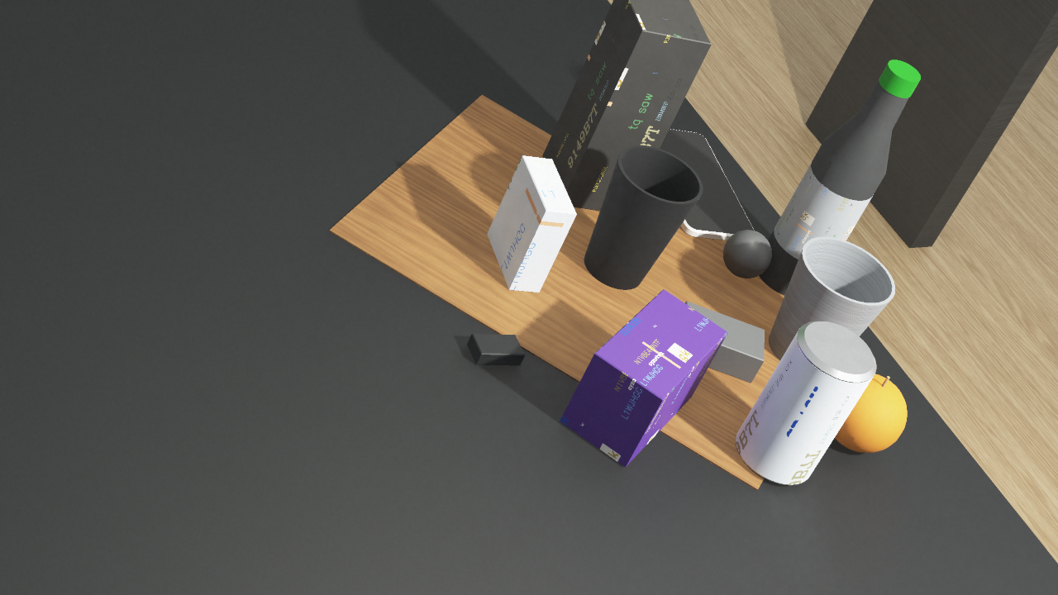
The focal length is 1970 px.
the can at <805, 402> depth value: 1.5 m.
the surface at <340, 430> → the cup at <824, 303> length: 0.4 m.
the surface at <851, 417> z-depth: 1.6 m.
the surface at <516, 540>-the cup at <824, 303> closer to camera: The surface at <516, 540>.
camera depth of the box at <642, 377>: 1.5 m.
